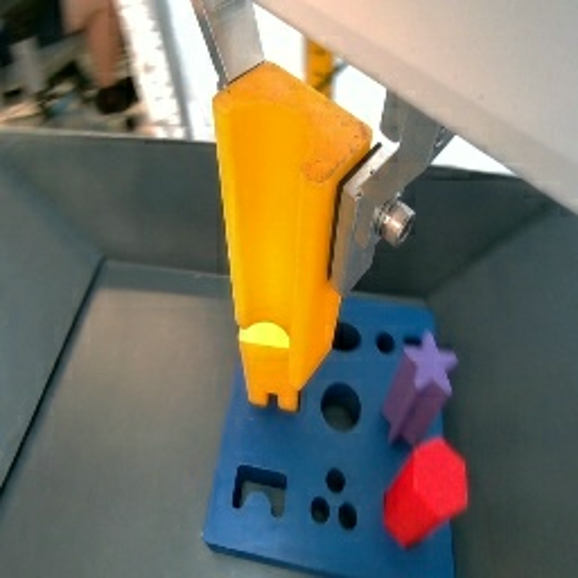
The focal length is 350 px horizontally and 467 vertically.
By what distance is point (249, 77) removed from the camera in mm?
128

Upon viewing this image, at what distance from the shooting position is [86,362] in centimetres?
46.7

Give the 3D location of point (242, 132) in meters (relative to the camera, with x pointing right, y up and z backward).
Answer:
(-0.014, 0.043, -0.128)

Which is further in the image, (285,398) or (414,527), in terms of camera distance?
(285,398)

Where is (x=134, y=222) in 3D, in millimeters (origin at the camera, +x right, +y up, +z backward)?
(-208, 70, -494)

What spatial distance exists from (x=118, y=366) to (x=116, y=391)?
27 mm

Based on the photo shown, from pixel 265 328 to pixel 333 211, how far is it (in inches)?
7.84

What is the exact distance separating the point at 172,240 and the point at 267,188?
39.2 centimetres

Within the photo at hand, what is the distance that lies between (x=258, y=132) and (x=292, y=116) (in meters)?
0.014

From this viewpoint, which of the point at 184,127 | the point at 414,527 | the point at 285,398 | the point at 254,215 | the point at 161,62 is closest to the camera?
the point at 254,215

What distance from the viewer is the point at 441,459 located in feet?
0.839

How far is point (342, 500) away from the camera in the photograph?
0.339 meters

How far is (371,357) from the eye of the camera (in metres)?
0.408

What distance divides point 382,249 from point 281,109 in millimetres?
372

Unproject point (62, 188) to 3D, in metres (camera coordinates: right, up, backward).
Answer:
(-0.303, 0.104, -0.481)

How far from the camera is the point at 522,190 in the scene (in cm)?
39.9

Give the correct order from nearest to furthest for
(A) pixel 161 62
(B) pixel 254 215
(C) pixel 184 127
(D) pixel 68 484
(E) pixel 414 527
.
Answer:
1. (B) pixel 254 215
2. (E) pixel 414 527
3. (D) pixel 68 484
4. (A) pixel 161 62
5. (C) pixel 184 127

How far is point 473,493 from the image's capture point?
358 mm

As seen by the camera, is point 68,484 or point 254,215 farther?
point 68,484

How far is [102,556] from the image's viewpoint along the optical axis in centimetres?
36.5

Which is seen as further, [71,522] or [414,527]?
[71,522]

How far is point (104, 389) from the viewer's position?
0.450 metres

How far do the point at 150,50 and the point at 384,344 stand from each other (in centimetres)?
39.3
